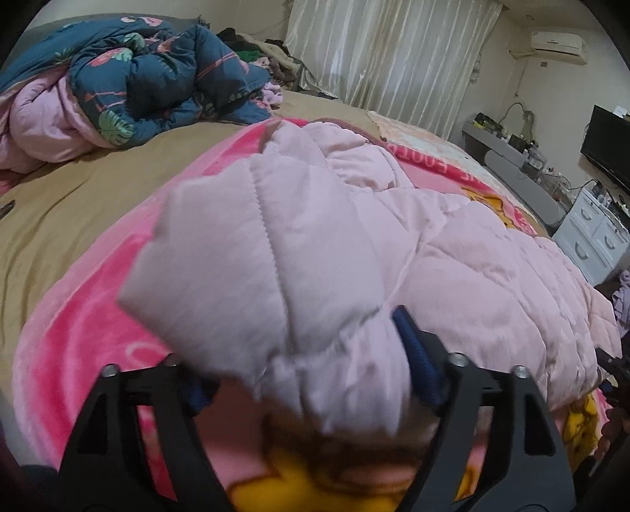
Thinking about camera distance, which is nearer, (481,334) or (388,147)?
(481,334)

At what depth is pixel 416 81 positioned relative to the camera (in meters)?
2.020

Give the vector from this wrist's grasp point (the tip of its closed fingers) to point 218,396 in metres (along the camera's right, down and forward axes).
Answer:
(-0.064, 0.064, 0.002)

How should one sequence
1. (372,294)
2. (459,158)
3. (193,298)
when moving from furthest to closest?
1. (459,158)
2. (372,294)
3. (193,298)

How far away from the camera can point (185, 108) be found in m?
0.543

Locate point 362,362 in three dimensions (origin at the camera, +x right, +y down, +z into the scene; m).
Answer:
(0.016, 0.039, 0.077)

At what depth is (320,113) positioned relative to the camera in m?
0.980

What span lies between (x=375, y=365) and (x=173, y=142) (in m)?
0.612

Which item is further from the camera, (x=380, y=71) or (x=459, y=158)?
(x=380, y=71)

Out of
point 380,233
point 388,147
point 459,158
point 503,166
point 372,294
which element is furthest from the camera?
point 503,166

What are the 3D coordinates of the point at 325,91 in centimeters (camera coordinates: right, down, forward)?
(11.1, -171.5, 220.7)

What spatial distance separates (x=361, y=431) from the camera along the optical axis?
7.1 cm

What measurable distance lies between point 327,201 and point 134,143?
1.956 ft

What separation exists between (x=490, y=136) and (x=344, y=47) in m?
1.776

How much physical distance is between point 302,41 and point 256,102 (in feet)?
6.739

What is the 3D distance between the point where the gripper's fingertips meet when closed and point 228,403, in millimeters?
88

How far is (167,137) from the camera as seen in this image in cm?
49.3

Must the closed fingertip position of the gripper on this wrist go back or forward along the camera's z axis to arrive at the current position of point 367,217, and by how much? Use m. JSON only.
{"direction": "forward", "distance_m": 0.022}

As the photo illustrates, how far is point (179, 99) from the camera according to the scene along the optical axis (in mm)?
516

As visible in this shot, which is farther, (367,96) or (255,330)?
(367,96)

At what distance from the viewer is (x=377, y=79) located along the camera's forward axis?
2.069 meters

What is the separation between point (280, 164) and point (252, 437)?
0.158 meters

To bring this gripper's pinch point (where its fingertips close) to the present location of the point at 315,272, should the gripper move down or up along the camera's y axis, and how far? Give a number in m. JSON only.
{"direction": "up", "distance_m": 0.028}

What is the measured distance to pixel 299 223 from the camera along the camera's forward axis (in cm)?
8.4

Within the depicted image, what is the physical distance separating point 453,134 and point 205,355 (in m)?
3.222

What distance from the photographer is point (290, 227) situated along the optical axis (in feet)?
0.269

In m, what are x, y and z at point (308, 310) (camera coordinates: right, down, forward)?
(-0.002, 0.019, 0.075)
